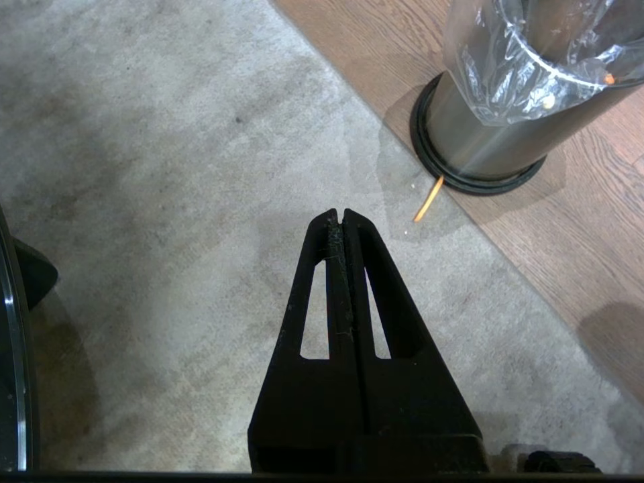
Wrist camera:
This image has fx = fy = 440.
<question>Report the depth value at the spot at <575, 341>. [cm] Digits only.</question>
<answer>70.1</answer>
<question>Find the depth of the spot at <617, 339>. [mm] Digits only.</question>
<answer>704</answer>
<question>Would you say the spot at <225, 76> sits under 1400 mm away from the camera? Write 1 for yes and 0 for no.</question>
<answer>1</answer>
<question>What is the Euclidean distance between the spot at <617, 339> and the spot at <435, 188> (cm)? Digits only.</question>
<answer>37.4</answer>
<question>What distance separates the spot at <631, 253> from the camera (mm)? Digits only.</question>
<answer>736</answer>
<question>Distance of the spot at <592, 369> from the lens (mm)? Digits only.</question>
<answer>691</answer>
